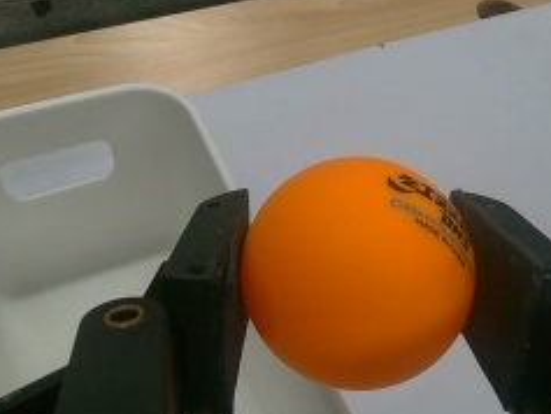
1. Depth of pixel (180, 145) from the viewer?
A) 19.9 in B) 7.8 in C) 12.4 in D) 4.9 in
B)
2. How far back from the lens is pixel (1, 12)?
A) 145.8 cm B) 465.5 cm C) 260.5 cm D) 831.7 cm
A)
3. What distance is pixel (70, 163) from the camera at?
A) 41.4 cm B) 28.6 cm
B)
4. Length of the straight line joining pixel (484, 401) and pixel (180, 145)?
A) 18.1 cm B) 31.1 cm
A)
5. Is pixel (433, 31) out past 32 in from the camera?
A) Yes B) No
B)
